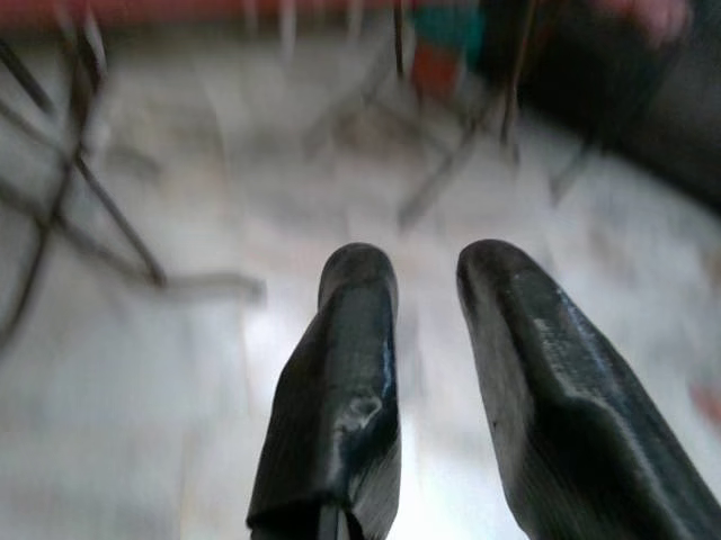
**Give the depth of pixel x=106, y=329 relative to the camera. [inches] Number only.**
32.6

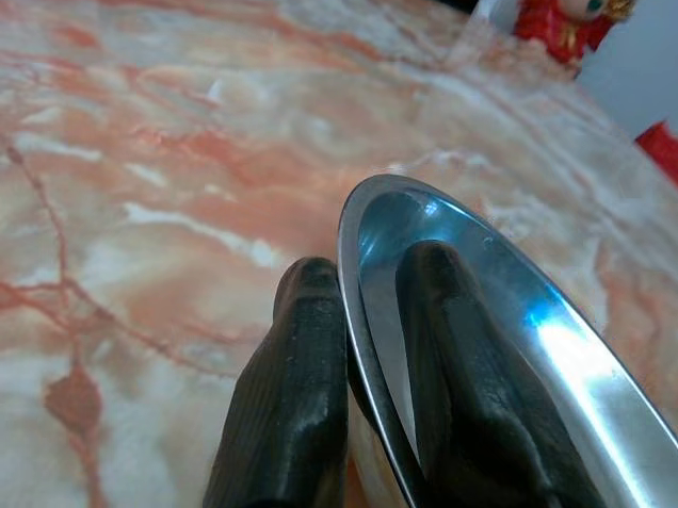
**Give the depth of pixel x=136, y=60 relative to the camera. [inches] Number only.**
11.4

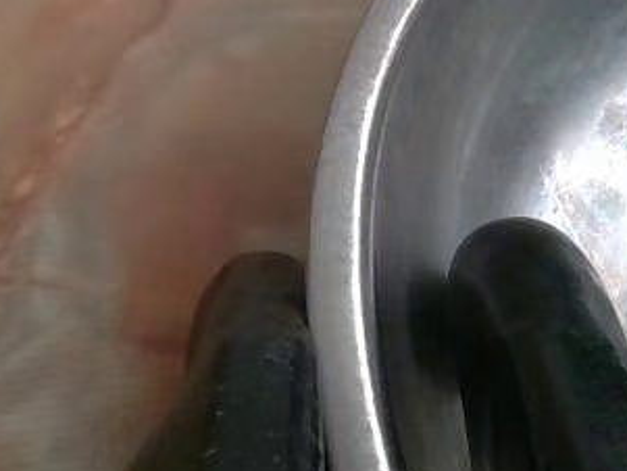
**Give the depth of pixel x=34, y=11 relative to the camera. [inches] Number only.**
5.7

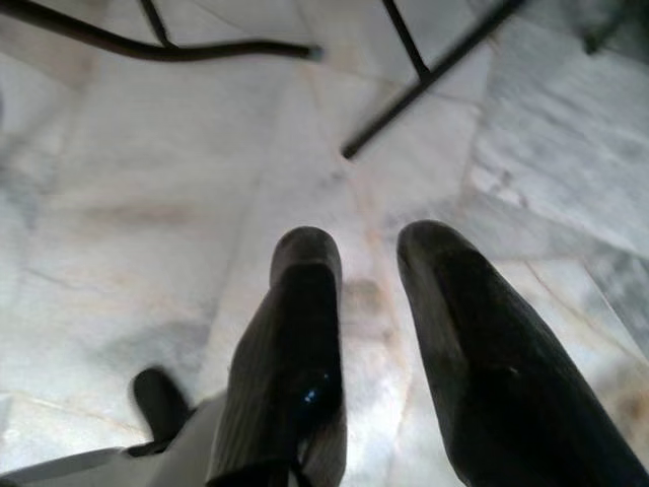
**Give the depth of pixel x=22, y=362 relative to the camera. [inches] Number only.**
25.6

